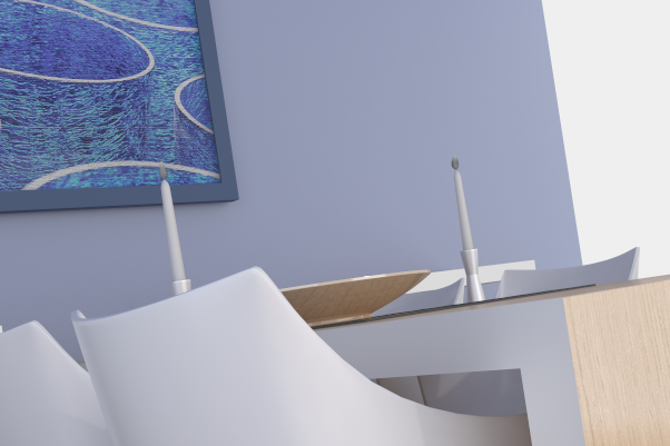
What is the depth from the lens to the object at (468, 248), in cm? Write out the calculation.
Edge pixels: (456, 157), (471, 302)
Physical size across the line of sight ≈ 33.8 cm
Size in pixels = √((471 - 456)² + (302 - 157)²) = 146 px
Focal length ≈ 990 px
Depth = focal length · physical size / size in pixels = 990 · 33.8 / 146 = 229.2 cm
